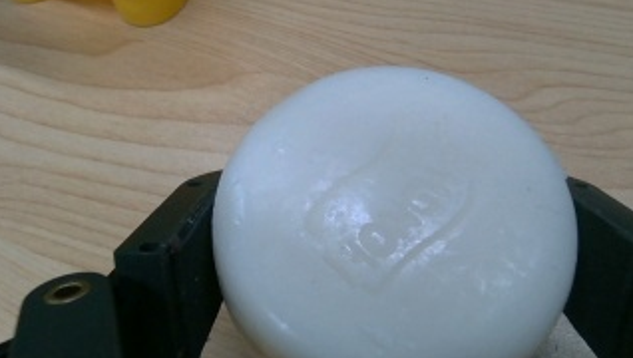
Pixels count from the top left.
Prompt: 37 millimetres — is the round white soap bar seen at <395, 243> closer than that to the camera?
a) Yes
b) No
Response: b)

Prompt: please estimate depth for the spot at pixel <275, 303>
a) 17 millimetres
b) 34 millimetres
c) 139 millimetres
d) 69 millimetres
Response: d)

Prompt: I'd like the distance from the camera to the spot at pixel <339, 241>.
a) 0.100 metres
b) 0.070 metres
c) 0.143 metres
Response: b)

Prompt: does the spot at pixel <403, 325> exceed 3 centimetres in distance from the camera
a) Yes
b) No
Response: a)

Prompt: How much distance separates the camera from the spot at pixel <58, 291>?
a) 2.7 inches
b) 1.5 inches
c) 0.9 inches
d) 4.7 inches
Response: a)

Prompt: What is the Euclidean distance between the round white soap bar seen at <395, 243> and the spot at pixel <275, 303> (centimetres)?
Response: 2.1 centimetres

